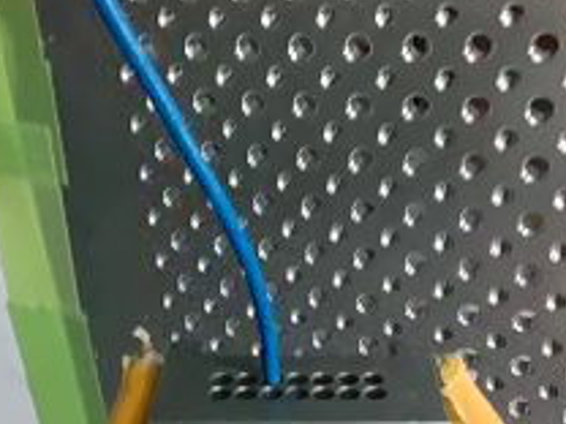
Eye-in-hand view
farther from lens, pixel (474,164) or the dark grey connector block near (297,411): pixel (474,164)
farther from lens, pixel (82,392) or pixel (229,419): pixel (82,392)
farther from lens, pixel (561,275) or pixel (229,349): pixel (229,349)
Euclidean distance the dark grey connector block near (297,411) to pixel (561,275): 20.2 centimeters
camera depth of pixel (398,281): 31.5 centimeters
pixel (265,213) z distance from camera: 32.2 centimeters
